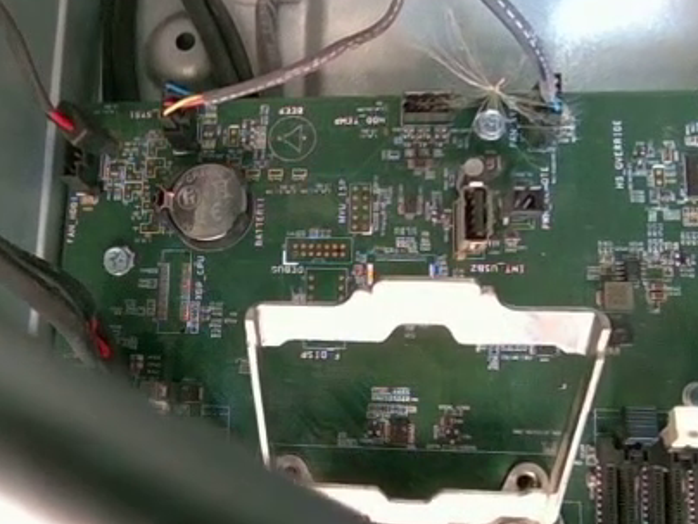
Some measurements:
- How distant is the surface at (222, 239) from the surface at (374, 49)?
- 7.3 centimeters
- I want to know how far the surface at (374, 49) is from the camera.
- 20.0 centimeters
- Need depth of the surface at (358, 23) from the camera.
- 20.5 centimeters
- Measure the surface at (662, 178) to the surface at (590, 99), straight line.
- 2.7 centimeters
